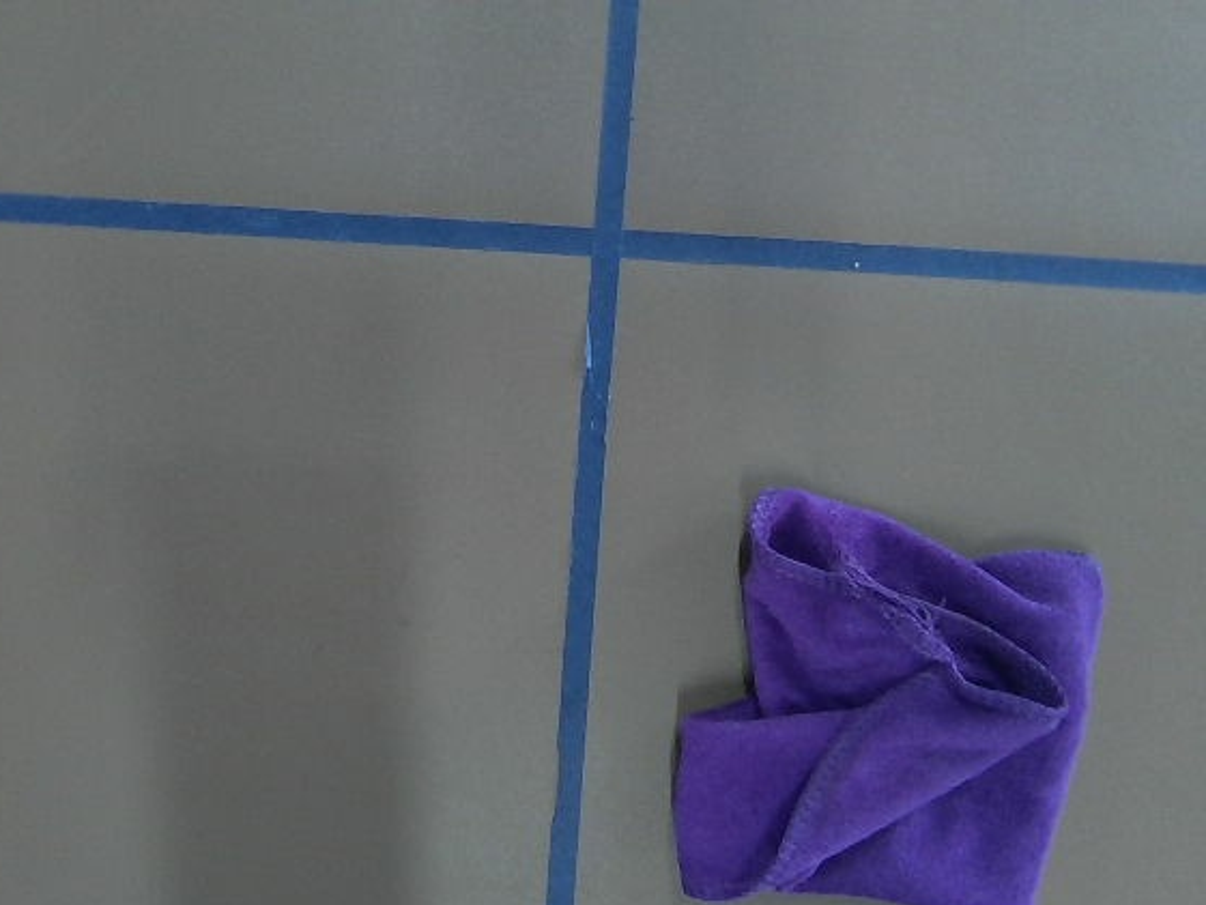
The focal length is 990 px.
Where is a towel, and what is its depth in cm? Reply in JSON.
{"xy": [893, 764], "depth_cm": 32.0}
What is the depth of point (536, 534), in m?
0.354
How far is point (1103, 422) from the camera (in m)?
0.350
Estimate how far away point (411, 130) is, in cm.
34.8
